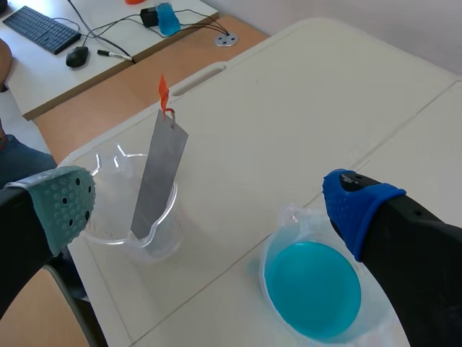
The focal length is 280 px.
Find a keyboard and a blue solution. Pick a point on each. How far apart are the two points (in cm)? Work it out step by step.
Keyboard: pixel (45, 32), depth ≈ 98.2 cm
Blue solution: pixel (313, 287), depth ≈ 25.8 cm
Gap across the image ≈ 95.2 cm
Depth gap = 98.2 − 25.8 = 72.4 cm
Total distance = √(gap across the image² + depth gap²) = √(95.2² + 72.4²) = 119.6 cm
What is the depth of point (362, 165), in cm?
33.4
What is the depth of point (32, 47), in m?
0.964
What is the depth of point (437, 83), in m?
0.389
